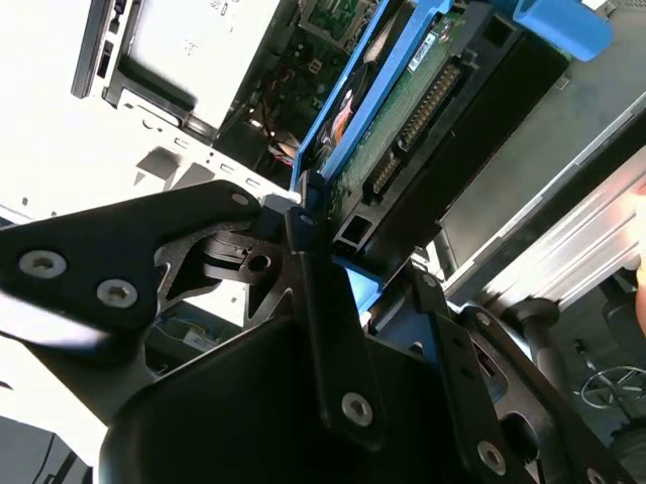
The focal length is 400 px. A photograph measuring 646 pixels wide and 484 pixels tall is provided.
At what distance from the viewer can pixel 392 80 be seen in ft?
0.400

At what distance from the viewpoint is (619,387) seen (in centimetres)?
164.8

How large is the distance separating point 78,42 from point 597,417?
225.8 cm

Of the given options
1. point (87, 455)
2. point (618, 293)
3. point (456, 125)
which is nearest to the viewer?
point (87, 455)

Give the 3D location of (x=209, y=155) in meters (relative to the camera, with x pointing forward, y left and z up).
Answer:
(0.298, 0.084, 0.063)

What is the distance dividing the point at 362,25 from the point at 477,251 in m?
0.233

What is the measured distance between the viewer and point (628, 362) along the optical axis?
165.8 cm

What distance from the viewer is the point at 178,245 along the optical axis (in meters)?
0.091

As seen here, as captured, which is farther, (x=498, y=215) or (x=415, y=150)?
(x=498, y=215)

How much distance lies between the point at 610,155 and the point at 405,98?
0.245m

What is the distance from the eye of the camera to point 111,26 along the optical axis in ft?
0.842

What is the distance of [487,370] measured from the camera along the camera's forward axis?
112 mm

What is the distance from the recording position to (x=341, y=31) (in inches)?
14.86

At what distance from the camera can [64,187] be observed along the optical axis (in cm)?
52.9

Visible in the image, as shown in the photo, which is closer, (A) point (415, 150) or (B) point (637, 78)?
(A) point (415, 150)

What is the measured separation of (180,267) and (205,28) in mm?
223

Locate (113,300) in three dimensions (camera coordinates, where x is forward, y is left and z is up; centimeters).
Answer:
(6.7, 3.5, -1.0)

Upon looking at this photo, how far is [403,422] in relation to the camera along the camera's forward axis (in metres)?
0.075

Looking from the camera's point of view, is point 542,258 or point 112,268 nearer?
point 112,268

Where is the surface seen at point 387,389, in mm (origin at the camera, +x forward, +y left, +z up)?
(81, -13, -30)

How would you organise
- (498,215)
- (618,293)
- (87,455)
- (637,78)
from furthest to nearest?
1. (618,293)
2. (498,215)
3. (637,78)
4. (87,455)

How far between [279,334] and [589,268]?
0.591 metres
